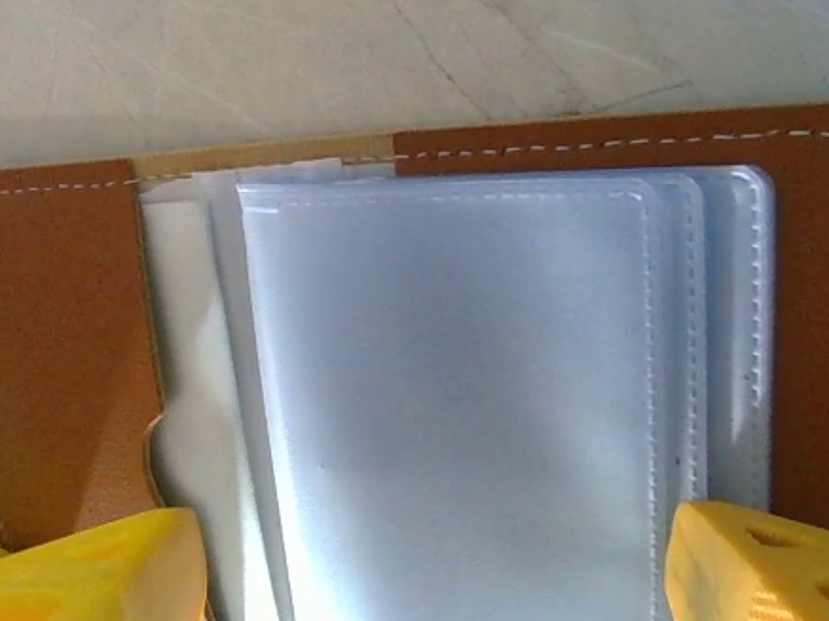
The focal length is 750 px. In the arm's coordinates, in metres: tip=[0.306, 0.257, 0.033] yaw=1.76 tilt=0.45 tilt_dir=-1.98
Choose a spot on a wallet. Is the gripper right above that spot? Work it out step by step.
Wallet: pixel (16, 264)
Where the gripper would land: (457, 513)
Offset right in the picture ~ -0.078 m
Offset up in the picture ~ 0.030 m
Picture right, in the arm's axes = (cos(yaw), sin(yaw)) = (cos(1.76), sin(1.76)) = (-0.188, 0.982)
Picture up, in the arm's axes = (-sin(yaw), cos(yaw)) = (-0.982, -0.188)
Move = offset right * picture right + offset up * picture up = -0.078 * (-0.188, 0.982) + 0.030 * (-0.982, -0.188) = (-0.015, -0.082) m
New position = tip + move = (0.306, 0.257) + (-0.015, -0.082) = (0.291, 0.175) m
Distance to move = sqrt((-0.015)**2 + (-0.082)**2) = 0.083 m
Lined up (within 0.02 m)? 0.083 >= 0.02, so no
